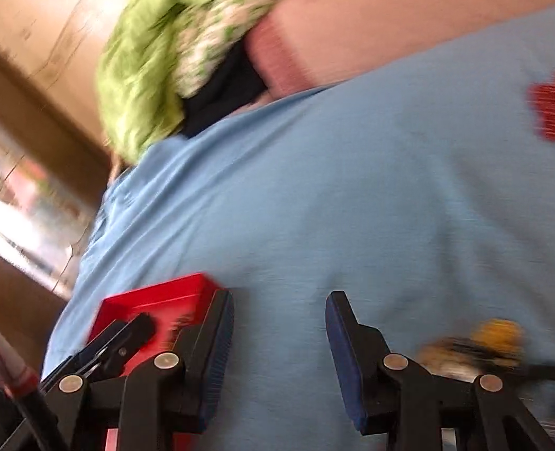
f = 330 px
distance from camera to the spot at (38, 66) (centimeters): 94.7
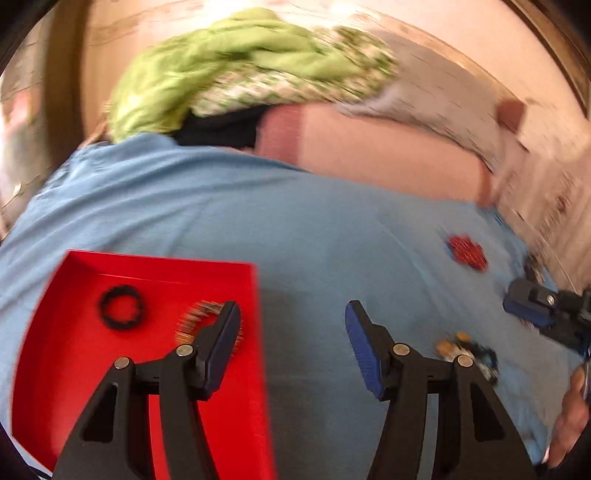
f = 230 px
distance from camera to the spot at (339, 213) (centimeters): 39.7
